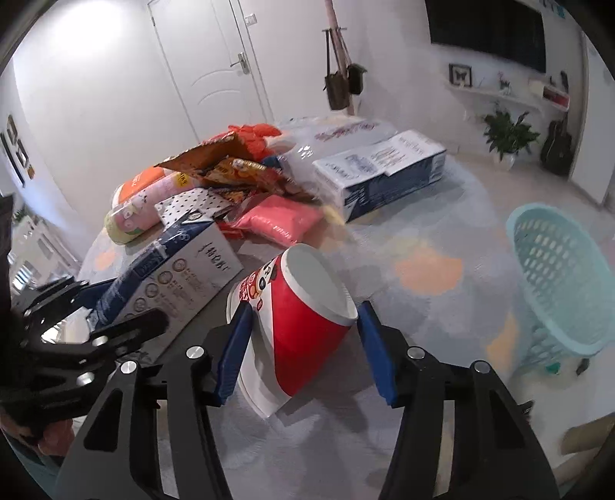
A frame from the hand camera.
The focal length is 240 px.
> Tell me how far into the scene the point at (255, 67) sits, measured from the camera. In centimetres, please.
137.5 centimetres
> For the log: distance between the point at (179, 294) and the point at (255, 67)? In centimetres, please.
189.9 centimetres
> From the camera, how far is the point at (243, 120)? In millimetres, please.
1765 millimetres
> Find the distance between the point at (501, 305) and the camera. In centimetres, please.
12.6 centimetres
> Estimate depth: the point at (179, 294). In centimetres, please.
15.4 centimetres
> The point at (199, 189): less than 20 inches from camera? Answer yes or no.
Yes
